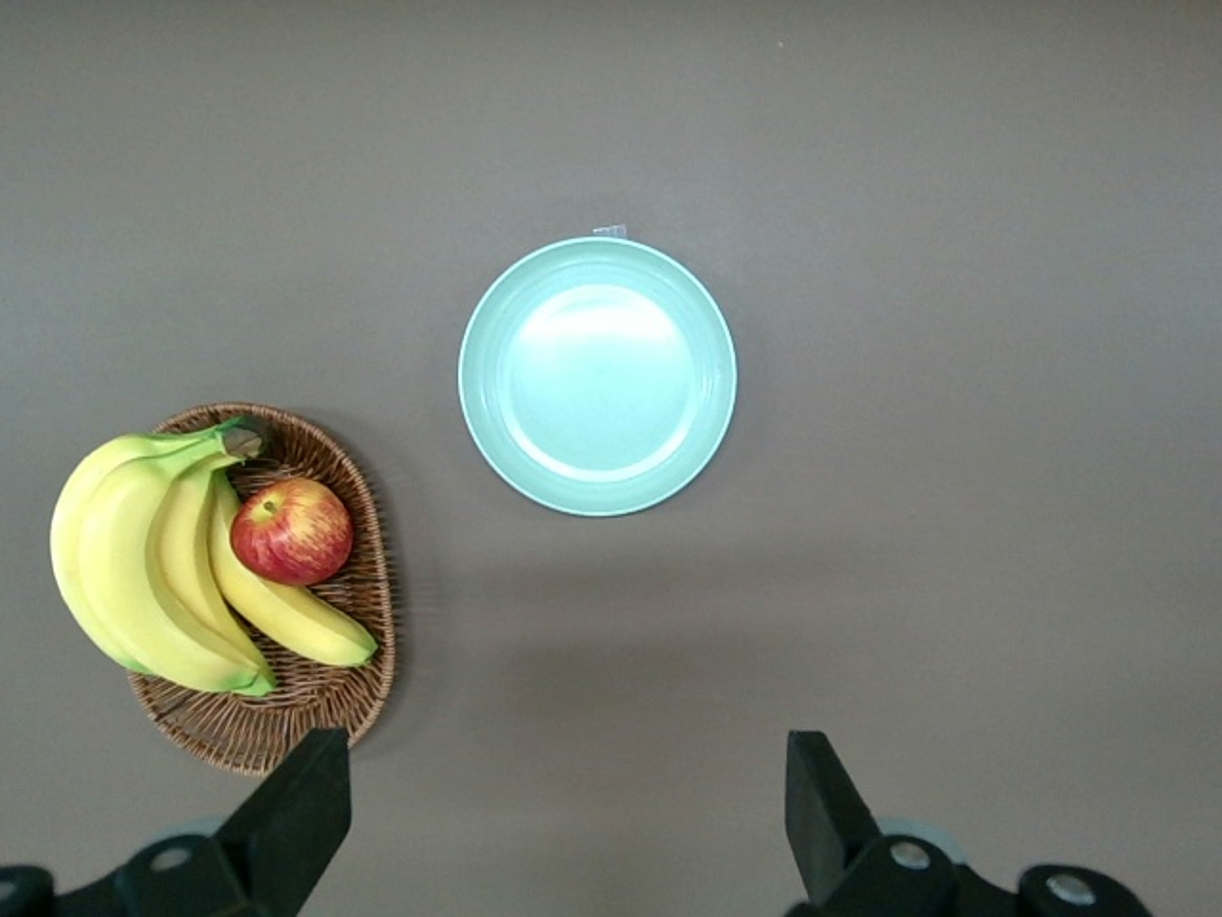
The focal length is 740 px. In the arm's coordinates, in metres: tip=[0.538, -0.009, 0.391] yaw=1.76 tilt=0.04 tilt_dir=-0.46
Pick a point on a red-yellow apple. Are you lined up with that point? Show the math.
Red-yellow apple: pixel (291, 532)
Where the gripper would land: (617, 487)
Error right in the image ≈ -0.219 m
Error up in the image ≈ -0.019 m
Image right, in the arm's axes = (cos(yaw), sin(yaw)) = (cos(1.76), sin(1.76)) = (-0.188, 0.982)
Image up, in the arm's axes = (-sin(yaw), cos(yaw)) = (-0.982, -0.188)
Move = error right × image right + error up × image up = -0.219 × (-0.188, 0.982) + (-0.019) × (-0.982, -0.188) = (0.060, -0.211) m
New position = tip + move = (0.538, -0.009) + (0.060, -0.211) = (0.598, -0.220) m
Distance to move = √(0.060² + (-0.211)²) = 0.219 m
Lined up (within 0.02 m)? 0.219 ≥ 0.02, so no
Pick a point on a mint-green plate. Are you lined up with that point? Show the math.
Mint-green plate: pixel (598, 377)
Where the gripper would land: (617, 487)
Error right in the image ≈ -0.012 m
Error up in the image ≈ 0.080 m
Image right, in the arm's axes = (cos(yaw), sin(yaw)) = (cos(1.76), sin(1.76)) = (-0.188, 0.982)
Image up, in the arm's axes = (-sin(yaw), cos(yaw)) = (-0.982, -0.188)
Move = error right × image right + error up × image up = -0.012 × (-0.188, 0.982) + 0.080 × (-0.982, -0.188) = (-0.076, -0.027) m
New position = tip + move = (0.538, -0.009) + (-0.076, -0.027) = (0.462, -0.036) m
Distance to move = √((-0.076)² + (-0.027)²) = 0.081 m
Lined up (within 0.02 m)? 0.081 ≥ 0.02, so no
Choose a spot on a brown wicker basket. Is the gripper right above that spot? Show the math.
Brown wicker basket: pixel (373, 556)
Where the gripper would land: (617, 487)
Error right in the image ≈ -0.180 m
Error up in the image ≈ -0.048 m
Image right, in the arm's axes = (cos(yaw), sin(yaw)) = (cos(1.76), sin(1.76)) = (-0.188, 0.982)
Image up, in the arm's axes = (-sin(yaw), cos(yaw)) = (-0.982, -0.188)
Move = error right × image right + error up × image up = -0.180 × (-0.188, 0.982) + (-0.048) × (-0.982, -0.188) = (0.081, -0.168) m
New position = tip + move = (0.538, -0.009) + (0.081, -0.168) = (0.619, -0.177) m
Distance to move = √(0.081² + (-0.168)²) = 0.187 m
Lined up (within 0.02 m)? 0.187 ≥ 0.02, so no
